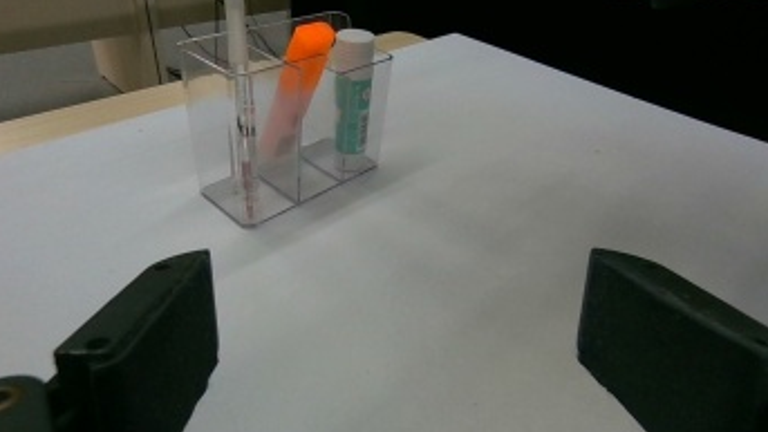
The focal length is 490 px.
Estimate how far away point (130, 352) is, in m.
0.063
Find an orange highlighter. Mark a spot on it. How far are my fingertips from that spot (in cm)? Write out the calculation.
Where the fingertips would meet: at (404, 269), depth ≈ 11.2 cm
Orange highlighter: at (312, 39), depth ≈ 27.8 cm
Ahead = object depth − fingertip depth = 27.8 − 11.2 = 16.6 cm
Right of the fingertips ≈ -3.7 cm
Down from the fingertips ≈ -12.3 cm
Straight-line distance = √(ahead² + right² + down²) = √(16.6² + (-3.7)² + (-12.3)²) = 21.0 cm
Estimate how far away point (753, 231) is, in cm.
35.4
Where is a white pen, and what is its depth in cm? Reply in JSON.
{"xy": [247, 153], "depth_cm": 27.5}
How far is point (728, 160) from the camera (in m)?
0.439
